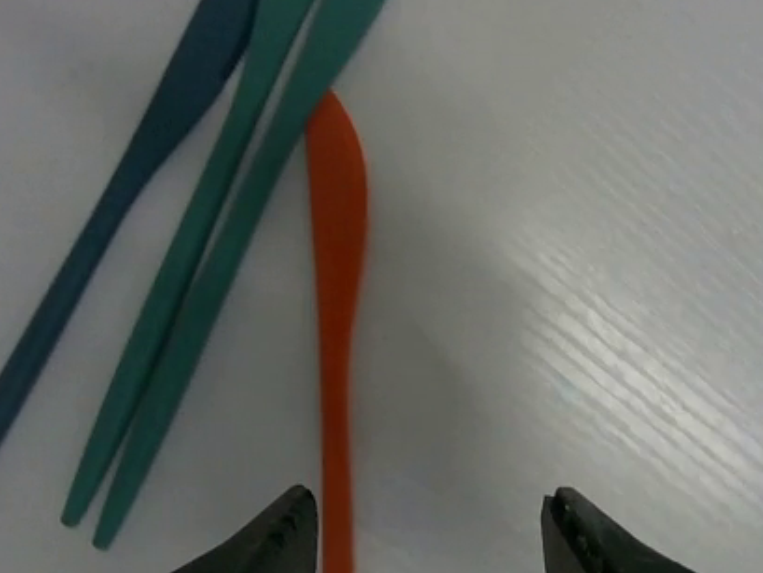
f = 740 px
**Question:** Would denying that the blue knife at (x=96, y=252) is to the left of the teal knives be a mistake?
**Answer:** yes

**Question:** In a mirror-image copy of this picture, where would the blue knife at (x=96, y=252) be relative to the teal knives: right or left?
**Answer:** right

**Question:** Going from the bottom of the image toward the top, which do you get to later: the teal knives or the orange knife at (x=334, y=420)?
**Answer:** the teal knives

